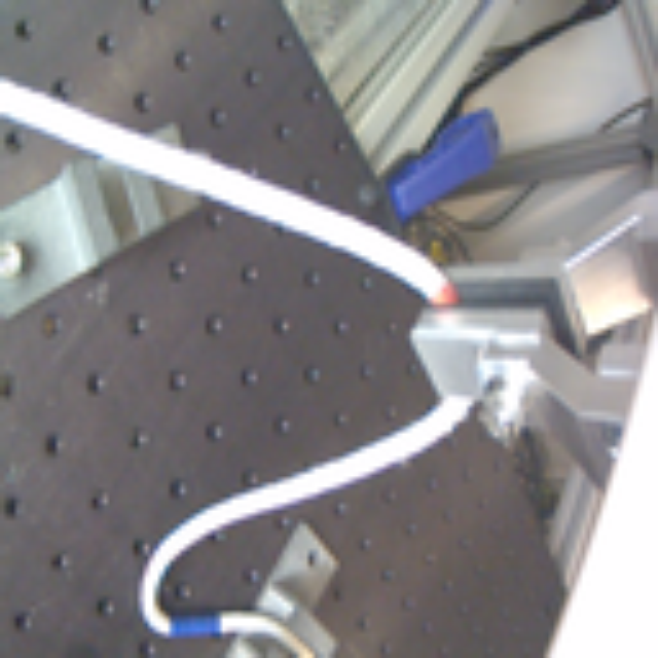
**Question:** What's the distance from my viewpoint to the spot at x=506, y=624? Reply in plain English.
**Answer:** About 37 cm.

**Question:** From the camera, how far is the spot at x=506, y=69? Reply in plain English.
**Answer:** The spot at x=506, y=69 sits about 113 cm away.

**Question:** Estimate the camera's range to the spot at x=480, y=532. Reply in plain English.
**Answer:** 35 cm, roughly.

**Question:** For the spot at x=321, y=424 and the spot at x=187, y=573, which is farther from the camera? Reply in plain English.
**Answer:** The farther one is the spot at x=321, y=424.

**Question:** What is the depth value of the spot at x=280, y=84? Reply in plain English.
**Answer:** Approximately 25 cm.

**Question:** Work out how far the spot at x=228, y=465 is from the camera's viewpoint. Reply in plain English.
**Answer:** About 24 cm from the camera.

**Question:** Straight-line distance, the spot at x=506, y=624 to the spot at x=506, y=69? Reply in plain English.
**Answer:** About 101 cm apart.

